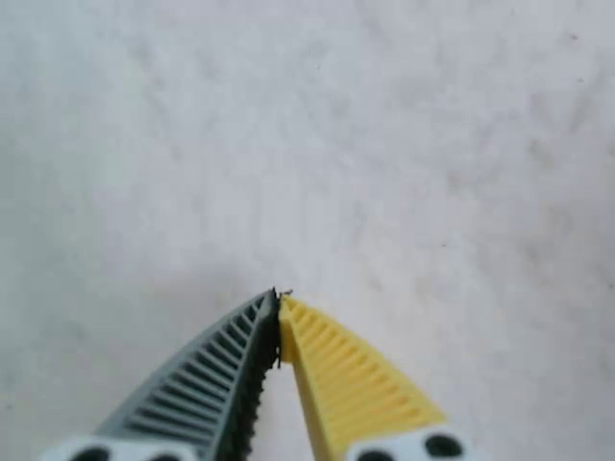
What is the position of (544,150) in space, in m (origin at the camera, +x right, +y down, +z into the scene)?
(0.077, -0.027, 0.142)

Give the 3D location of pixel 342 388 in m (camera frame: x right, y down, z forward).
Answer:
(0.007, 0.033, 0.093)

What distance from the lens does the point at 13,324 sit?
144 mm

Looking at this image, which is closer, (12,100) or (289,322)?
(289,322)

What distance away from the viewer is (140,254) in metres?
0.145

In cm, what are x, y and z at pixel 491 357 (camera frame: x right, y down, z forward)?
(5.6, 3.8, 13.4)

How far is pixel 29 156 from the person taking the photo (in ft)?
0.505

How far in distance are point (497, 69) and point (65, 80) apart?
15.2cm

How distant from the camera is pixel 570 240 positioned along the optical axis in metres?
0.137

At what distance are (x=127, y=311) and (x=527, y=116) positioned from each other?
0.147 meters

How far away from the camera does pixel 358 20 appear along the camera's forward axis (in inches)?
6.03

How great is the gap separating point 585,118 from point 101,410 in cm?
18.3

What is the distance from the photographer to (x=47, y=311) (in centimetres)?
14.4

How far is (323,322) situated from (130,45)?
123 mm

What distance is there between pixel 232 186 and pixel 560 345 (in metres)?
0.116

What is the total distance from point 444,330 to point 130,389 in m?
0.101

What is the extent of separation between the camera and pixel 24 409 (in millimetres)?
140

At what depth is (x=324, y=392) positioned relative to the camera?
0.093m

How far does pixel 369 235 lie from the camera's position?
142 millimetres
